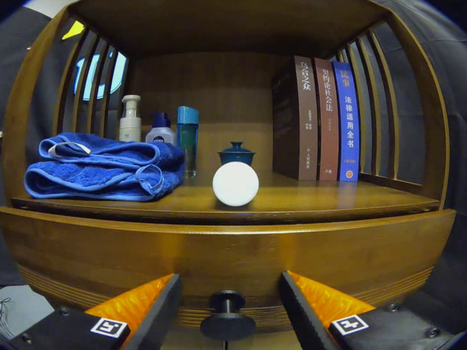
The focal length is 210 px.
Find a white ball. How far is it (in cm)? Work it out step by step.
Location: (235, 176)
Opposite edges: (212, 184), (258, 184)
Apparent size = 258 - 212 = 46 px
Physical size ≈ 3.5 cm
Distance = focal length × physical size / apparent size = 210 × 3.5 / 46 = 16.0 cm
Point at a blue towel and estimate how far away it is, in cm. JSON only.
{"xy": [94, 167], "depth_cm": 17.8}
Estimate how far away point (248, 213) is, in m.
0.155
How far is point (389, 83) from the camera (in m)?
0.225
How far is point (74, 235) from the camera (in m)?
0.128
